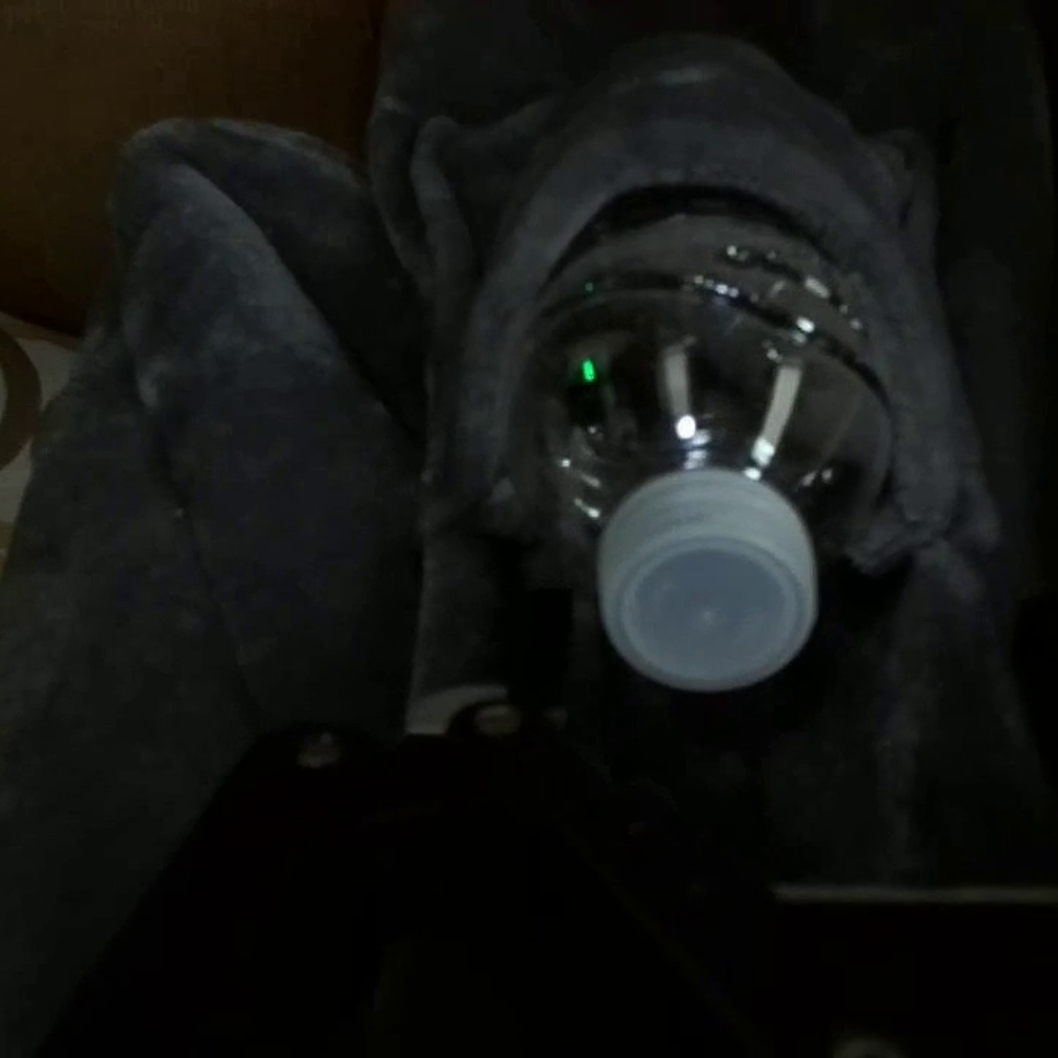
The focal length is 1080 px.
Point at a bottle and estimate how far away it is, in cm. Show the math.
Pixel: (713, 431)
Edges: (544, 498), (875, 391)
Span in pixels = √((875 − 544)² + (498 − 391)²) = 348 px
Physical span ≈ 5.3 cm
Depth = focal length × physical span ÷ span in pixels = 1080 × 5.3 ÷ 348 = 16.4 cm
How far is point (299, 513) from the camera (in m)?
0.191
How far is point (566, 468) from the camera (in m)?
0.169
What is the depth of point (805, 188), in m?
0.170
